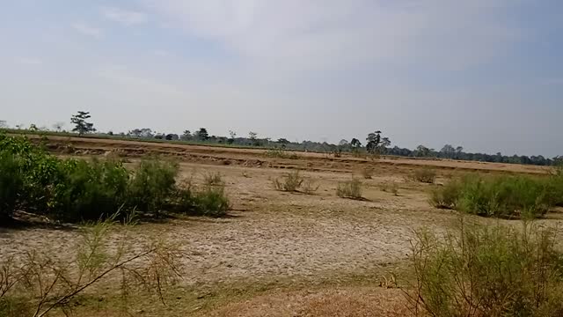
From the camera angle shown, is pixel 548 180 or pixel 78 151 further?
pixel 78 151

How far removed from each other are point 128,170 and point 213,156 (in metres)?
31.3

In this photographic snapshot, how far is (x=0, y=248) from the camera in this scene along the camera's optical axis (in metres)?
12.0

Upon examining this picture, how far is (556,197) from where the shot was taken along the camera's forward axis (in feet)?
90.4

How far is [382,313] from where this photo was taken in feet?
28.6

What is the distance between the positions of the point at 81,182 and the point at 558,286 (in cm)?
1308

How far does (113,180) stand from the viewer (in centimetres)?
1823

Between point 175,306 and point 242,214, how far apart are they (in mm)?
10476

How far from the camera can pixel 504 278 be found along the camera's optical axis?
7621mm

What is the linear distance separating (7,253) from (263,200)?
42.8 feet

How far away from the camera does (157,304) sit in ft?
30.3

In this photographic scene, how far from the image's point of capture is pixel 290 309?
29.6 ft

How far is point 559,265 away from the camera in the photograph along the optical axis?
8.77 metres

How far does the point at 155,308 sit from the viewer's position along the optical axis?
905 cm

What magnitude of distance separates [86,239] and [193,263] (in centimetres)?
539

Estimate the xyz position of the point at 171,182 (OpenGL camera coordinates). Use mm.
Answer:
(-3662, -809, -20531)

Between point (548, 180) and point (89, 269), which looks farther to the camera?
point (548, 180)

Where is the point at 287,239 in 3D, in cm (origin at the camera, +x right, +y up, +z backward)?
(14, -203, -1533)

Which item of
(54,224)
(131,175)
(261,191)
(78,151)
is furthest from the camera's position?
(78,151)

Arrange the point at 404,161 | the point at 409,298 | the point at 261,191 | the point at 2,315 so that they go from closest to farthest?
the point at 2,315, the point at 409,298, the point at 261,191, the point at 404,161

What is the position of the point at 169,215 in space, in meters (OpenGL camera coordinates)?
(-3.40, -1.72, -18.64)

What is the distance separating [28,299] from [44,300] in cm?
78

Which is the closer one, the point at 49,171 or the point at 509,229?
the point at 509,229
